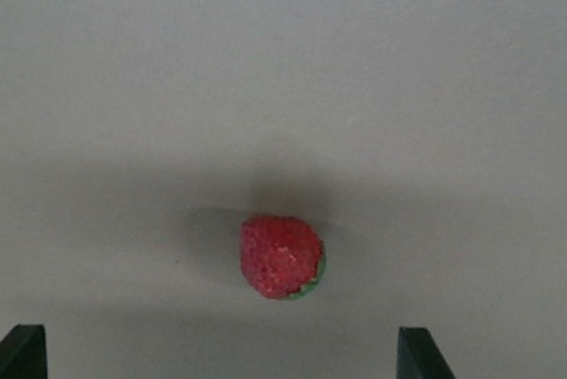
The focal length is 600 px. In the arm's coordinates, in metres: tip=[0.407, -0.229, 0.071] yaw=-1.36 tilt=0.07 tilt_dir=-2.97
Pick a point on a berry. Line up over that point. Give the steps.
Berry: pixel (281, 255)
Going straight down, the gripper lands at: (234, 251)
Offset right in the image ~ 0.018 m
Offset up in the image ~ 0.005 m
Image right, in the arm's axes = (cos(yaw), sin(yaw)) = (cos(-1.36), sin(-1.36)) = (0.209, -0.978)
Image up, in the arm's axes = (-sin(yaw), cos(yaw)) = (0.978, 0.209)
Move = offset right * image right + offset up * image up = 0.018 * (0.209, -0.978) + 0.005 * (0.978, 0.209) = (0.009, -0.017) m
Goal = tip + move = (0.407, -0.229) + (0.009, -0.017) = (0.416, -0.246) m
Distance to move = sqrt(0.009**2 + (-0.017)**2) = 0.019 m
Lined up to begin with (within 0.02 m)? 0.019 < 0.02, so yes
